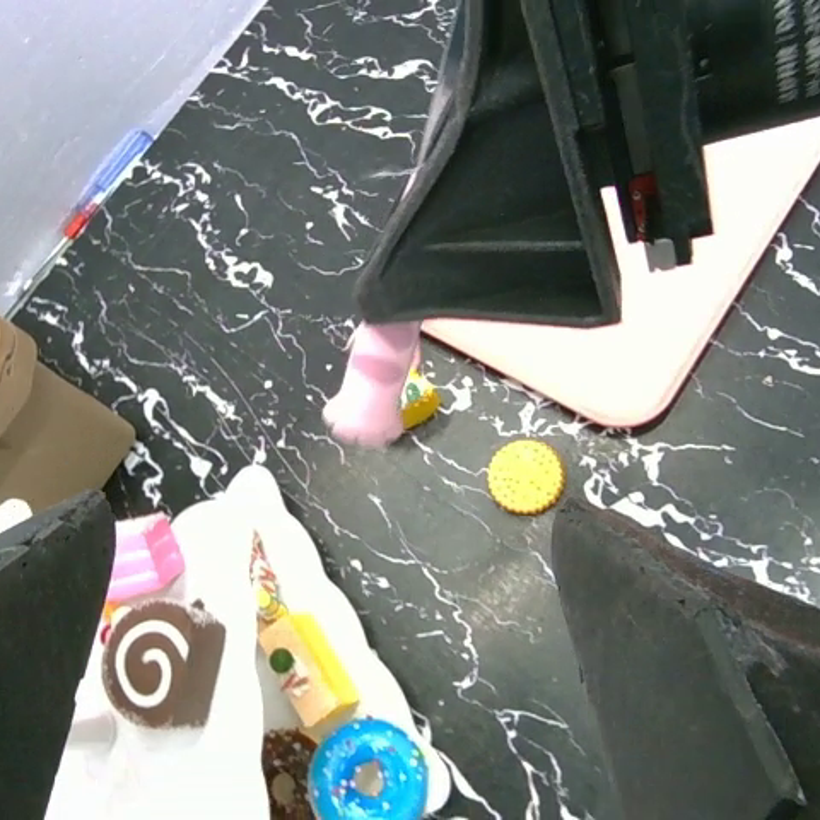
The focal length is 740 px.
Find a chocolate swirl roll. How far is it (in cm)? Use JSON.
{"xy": [166, 636], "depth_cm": 34.5}
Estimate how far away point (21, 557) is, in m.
0.107
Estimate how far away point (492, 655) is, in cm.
45.4
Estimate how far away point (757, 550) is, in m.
0.427
